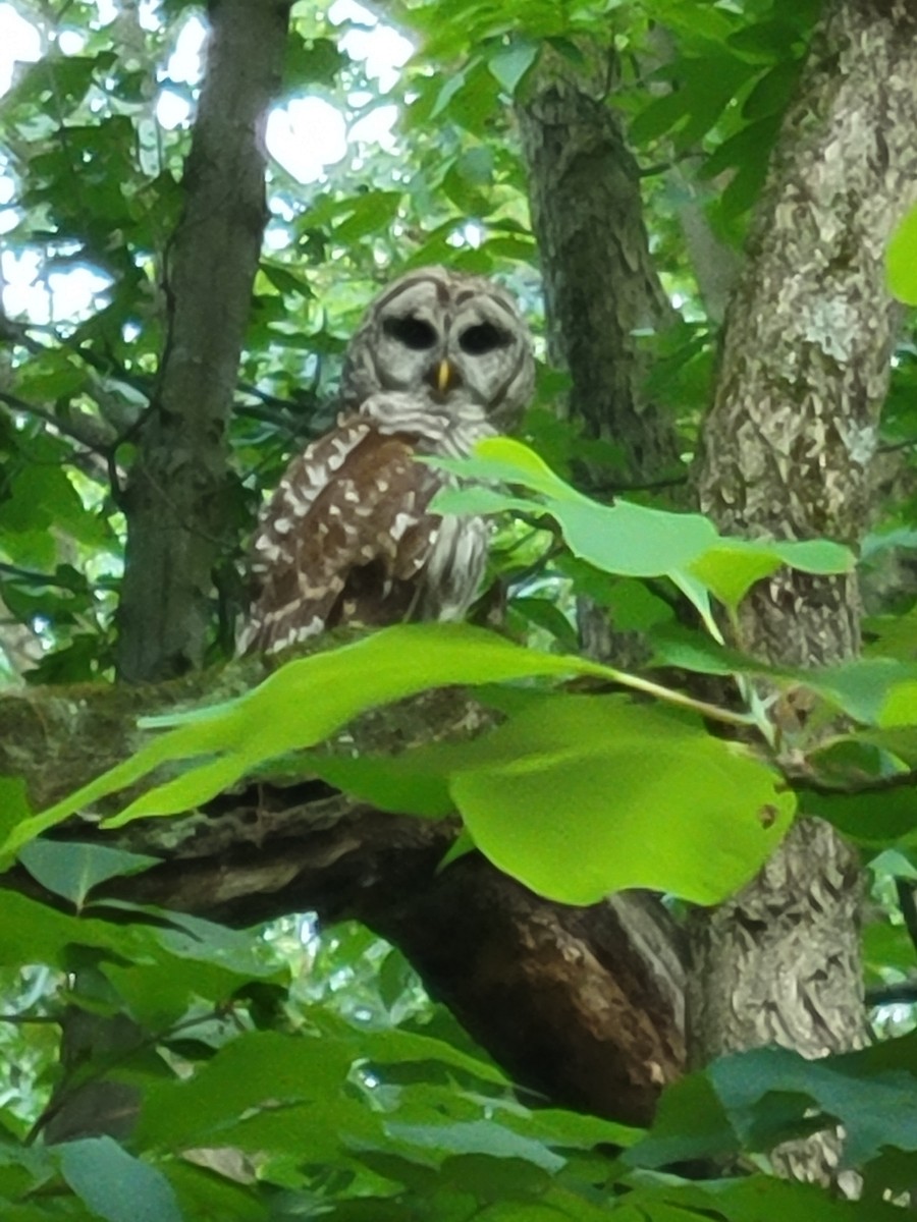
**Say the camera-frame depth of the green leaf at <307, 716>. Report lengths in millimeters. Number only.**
766

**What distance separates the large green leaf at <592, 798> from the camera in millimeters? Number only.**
771

